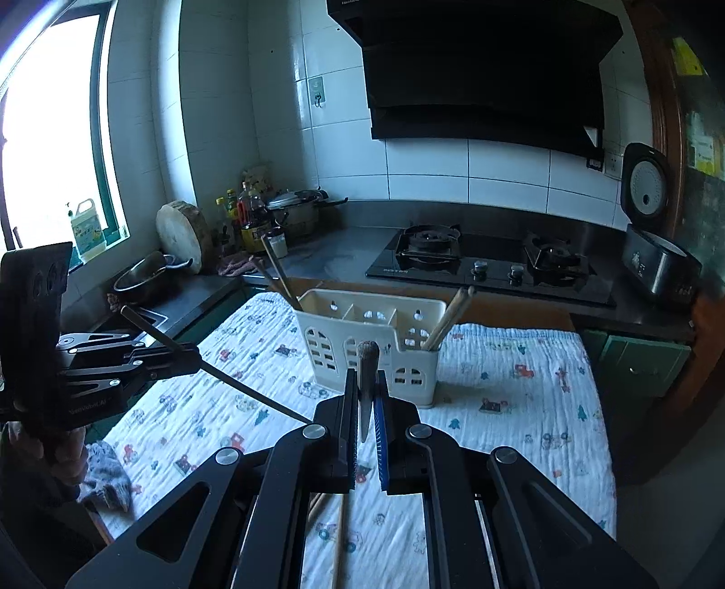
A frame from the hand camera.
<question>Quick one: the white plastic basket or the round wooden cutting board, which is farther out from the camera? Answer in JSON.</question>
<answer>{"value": "round wooden cutting board"}</answer>
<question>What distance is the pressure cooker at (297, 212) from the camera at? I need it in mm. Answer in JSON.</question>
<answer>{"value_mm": 1065}</answer>
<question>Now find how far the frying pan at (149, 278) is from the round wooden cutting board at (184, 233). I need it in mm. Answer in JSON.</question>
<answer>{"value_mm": 206}</answer>
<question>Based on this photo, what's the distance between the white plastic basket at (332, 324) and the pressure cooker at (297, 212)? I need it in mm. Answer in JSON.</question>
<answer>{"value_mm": 861}</answer>
